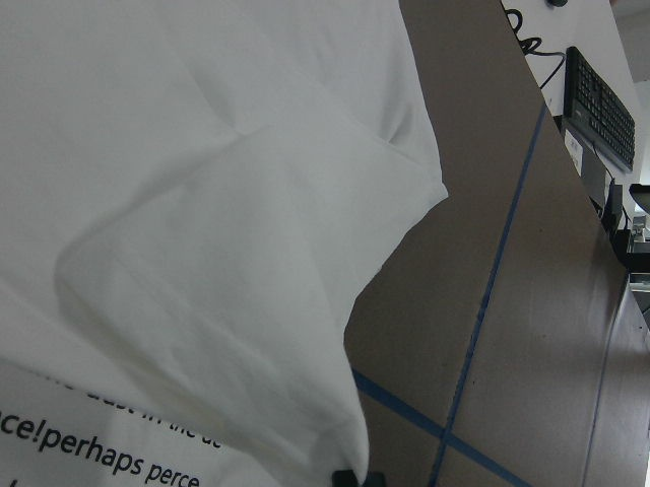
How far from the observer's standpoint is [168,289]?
20.7cm

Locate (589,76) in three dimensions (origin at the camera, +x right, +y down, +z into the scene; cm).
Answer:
(53.2, -34.3, 94.9)

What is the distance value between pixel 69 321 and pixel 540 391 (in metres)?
0.524

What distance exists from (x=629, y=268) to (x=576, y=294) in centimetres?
39.7

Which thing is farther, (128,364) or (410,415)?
(410,415)

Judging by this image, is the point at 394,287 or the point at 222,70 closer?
the point at 222,70

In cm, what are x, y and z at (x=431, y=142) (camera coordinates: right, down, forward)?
(8.4, -8.3, 37.7)

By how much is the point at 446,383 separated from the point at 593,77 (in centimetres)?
85.3

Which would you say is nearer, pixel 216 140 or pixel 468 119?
pixel 216 140

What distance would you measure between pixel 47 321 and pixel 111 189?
0.197 feet

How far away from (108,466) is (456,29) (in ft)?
1.357

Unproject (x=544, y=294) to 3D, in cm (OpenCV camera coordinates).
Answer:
(26.1, 5.8, 56.1)

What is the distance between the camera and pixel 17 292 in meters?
0.180

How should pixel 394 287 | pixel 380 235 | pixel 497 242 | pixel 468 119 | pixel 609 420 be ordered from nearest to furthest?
pixel 380 235
pixel 394 287
pixel 468 119
pixel 497 242
pixel 609 420

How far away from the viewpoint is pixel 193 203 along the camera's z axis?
0.734 ft

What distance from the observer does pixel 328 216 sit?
0.952 ft

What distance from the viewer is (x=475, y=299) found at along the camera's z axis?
0.441 metres

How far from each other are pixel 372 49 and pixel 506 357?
0.335 meters

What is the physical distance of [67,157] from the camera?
0.193 meters

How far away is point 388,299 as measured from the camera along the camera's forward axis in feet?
1.146

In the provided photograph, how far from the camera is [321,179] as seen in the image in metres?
0.290

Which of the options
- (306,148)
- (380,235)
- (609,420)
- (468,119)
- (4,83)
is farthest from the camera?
(609,420)

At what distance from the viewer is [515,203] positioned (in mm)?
502
